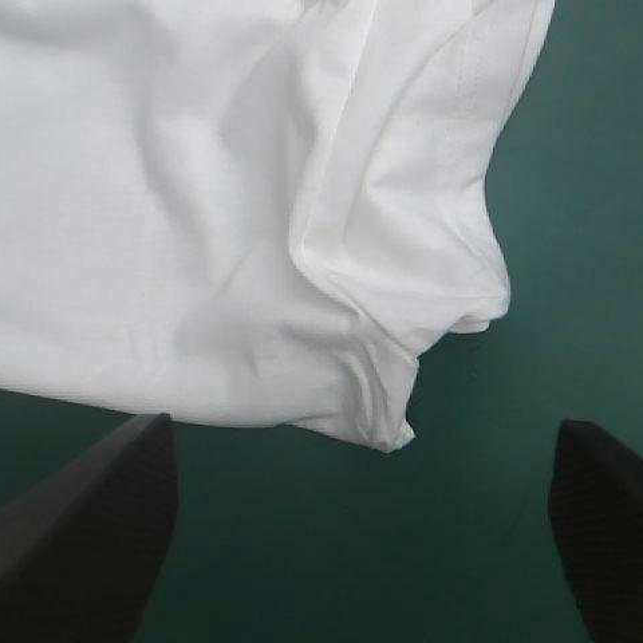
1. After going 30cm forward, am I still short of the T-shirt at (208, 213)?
No.
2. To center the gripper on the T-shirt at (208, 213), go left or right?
Left.
